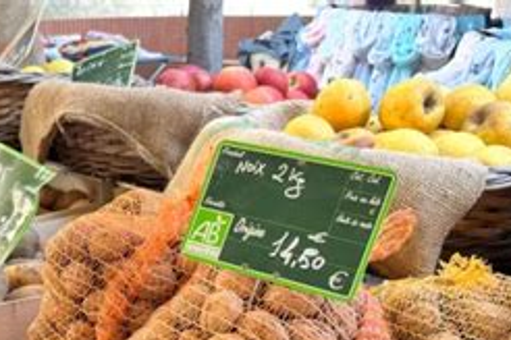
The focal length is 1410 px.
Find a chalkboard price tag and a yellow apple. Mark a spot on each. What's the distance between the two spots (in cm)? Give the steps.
Chalkboard price tag: pixel (289, 218), depth ≈ 111.5 cm
Yellow apple: pixel (412, 106), depth ≈ 148.4 cm
Offset across the image ≈ 24.1 cm
Depth offset = 148.4 - 111.5 = 36.9 cm
Straight-line distance = √(offset across the image² + depth offset²) = √(24.1² + 36.9²) = 44.1 cm
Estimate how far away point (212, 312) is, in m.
1.11
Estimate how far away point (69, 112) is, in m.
1.62
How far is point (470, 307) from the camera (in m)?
1.16
